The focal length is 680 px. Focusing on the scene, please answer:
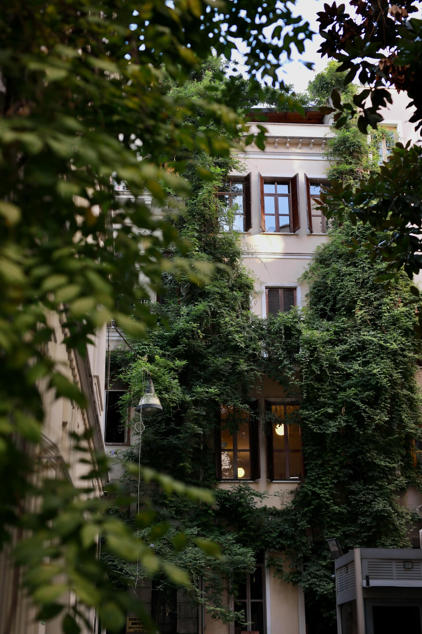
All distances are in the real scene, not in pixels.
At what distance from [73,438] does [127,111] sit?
130 centimetres

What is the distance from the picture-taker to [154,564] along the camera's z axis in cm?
169

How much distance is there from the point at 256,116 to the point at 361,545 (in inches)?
645

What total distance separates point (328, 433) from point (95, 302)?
58.6 ft

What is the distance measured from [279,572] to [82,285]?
18.4 metres

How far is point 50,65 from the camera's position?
2119mm

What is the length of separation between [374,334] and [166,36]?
58.8 ft

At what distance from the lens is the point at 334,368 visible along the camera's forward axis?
19.9 metres

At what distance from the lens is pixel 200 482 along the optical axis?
18.9m

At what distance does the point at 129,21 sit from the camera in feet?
8.13

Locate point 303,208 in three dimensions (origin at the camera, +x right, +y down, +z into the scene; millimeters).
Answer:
(3100, -3617, 22844)

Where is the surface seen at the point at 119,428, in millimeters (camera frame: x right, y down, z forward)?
(-2595, 3159, 19516)

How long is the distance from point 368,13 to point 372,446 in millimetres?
14565

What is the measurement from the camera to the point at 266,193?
23375 millimetres

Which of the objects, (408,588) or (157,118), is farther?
(408,588)

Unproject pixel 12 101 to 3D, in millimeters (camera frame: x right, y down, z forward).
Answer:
(-859, -930, 2959)

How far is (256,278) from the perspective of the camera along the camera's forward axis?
2200cm

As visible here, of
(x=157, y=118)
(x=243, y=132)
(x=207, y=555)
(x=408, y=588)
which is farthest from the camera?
(x=207, y=555)

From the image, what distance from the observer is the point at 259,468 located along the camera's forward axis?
789 inches

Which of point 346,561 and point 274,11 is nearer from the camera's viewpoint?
point 274,11

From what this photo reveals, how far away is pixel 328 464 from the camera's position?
19.1m

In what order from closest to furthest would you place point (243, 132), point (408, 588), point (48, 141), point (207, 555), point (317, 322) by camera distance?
point (48, 141), point (243, 132), point (408, 588), point (207, 555), point (317, 322)

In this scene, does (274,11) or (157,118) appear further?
(274,11)
